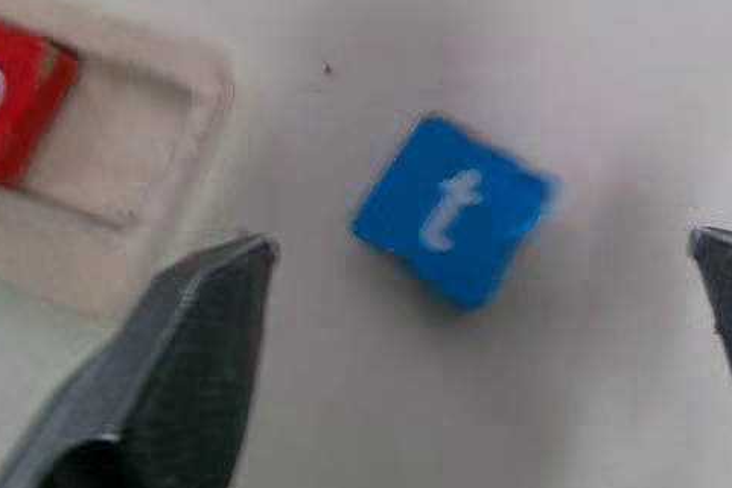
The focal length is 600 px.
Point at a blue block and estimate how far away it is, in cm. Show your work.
Location: (454, 205)
Opposite edges: (389, 169), (513, 248)
Size in pixels = √((513 − 389)² + (248 − 169)²) = 147 px
Real size ≈ 3.0 cm
Depth = focal length × real size ÷ size in pixels = 600 × 3.0 ÷ 147 = 12.2 cm
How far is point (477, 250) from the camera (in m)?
0.116
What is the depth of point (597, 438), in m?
0.117
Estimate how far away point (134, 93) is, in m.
0.132
